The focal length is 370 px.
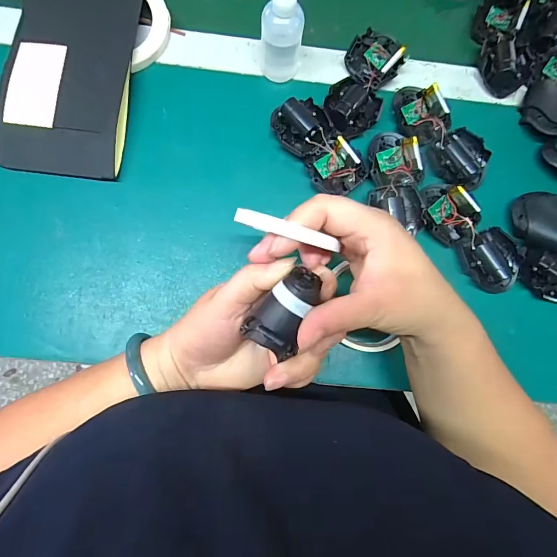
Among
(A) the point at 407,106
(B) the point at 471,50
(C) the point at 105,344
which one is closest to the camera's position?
(C) the point at 105,344

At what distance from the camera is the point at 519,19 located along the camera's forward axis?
383 millimetres

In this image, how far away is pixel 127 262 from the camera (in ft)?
1.114

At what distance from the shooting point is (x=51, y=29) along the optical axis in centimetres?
33.0

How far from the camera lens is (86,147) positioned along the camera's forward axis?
33.9 centimetres

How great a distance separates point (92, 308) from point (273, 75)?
0.937 ft

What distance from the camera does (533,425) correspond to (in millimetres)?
258

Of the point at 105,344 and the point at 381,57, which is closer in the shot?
the point at 105,344

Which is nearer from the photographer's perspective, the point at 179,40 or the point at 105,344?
the point at 105,344

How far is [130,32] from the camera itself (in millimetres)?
348

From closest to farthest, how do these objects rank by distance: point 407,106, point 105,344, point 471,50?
point 105,344, point 407,106, point 471,50

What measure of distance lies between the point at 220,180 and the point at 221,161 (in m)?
0.019

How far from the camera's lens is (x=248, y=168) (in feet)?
1.194

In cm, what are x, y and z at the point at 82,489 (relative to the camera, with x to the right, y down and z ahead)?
(-8.2, 8.9, 15.4)

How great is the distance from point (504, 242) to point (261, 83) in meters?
0.287

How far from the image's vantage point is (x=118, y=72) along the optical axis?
0.346 m

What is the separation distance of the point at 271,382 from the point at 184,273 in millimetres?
163

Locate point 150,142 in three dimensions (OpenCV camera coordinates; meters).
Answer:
(-0.124, -0.132, 0.355)

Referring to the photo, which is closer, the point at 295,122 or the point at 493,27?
the point at 295,122

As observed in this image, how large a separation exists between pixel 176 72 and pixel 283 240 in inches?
9.96

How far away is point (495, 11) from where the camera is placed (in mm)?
394

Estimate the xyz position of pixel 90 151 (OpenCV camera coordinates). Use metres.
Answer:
(-0.175, -0.119, 0.340)

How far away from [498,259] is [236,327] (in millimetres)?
259
